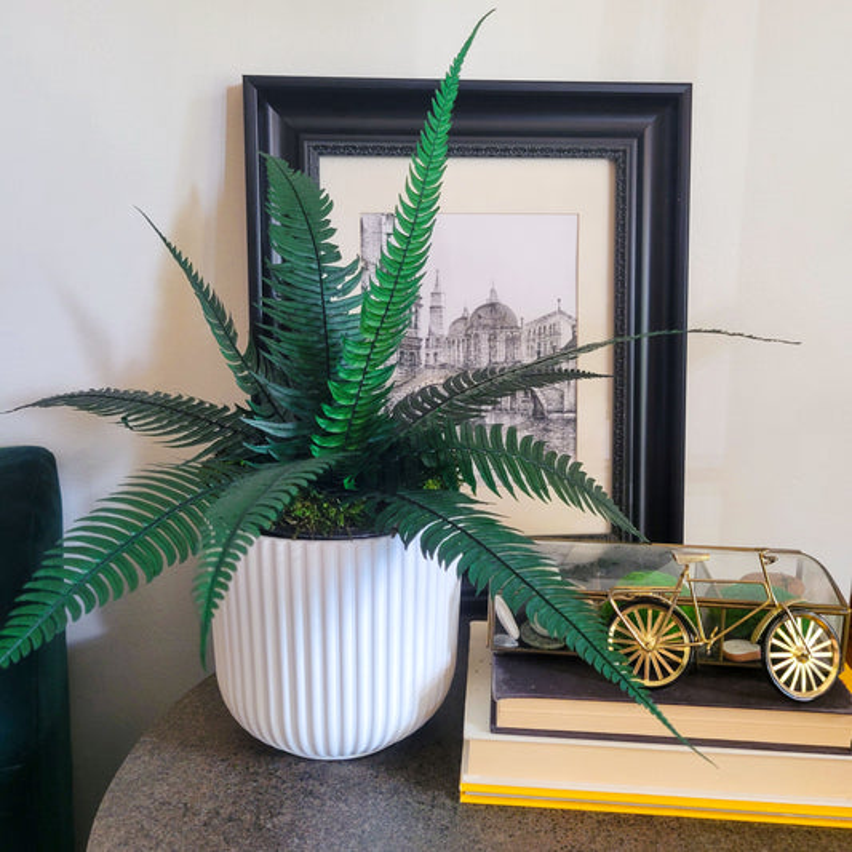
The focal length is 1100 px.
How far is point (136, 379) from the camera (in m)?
0.834
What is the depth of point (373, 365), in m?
0.617
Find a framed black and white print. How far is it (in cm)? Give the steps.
Pixel: (521, 253)
Opposite edges: (298, 77), (681, 537)
Apparent span = √((681 − 298)² + (537 − 77)²) = 599 px
True span ≈ 44.2 cm
Depth = focal length × true span ÷ apparent span = 1100 × 44.2 ÷ 599 = 81.2 cm
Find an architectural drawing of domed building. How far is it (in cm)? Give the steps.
Pixel: (483, 346)
Opposite edges: (362, 253), (573, 416)
Apparent span = √((573 − 362)² + (416 − 253)²) = 267 px
True span ≈ 19.9 cm
Depth = focal length × true span ÷ apparent span = 1100 × 19.9 ÷ 267 = 82.0 cm
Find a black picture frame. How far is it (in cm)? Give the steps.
Pixel: (534, 133)
Opposite edges: (250, 75), (684, 341)
Apparent span = √((684 − 250)² + (341 − 75)²) = 509 px
True span ≈ 37.2 cm
Depth = focal length × true span ÷ apparent span = 1100 × 37.2 ÷ 509 = 80.4 cm
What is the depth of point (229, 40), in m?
0.799
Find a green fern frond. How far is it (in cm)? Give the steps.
Pixel: (394, 285)
Opposite edges: (342, 448), (489, 13)
Apparent span = √((489 − 342)² + (448 − 13)²) = 459 px
True span ≈ 25.4 cm
Depth = focal length × true span ÷ apparent span = 1100 × 25.4 ÷ 459 = 60.9 cm
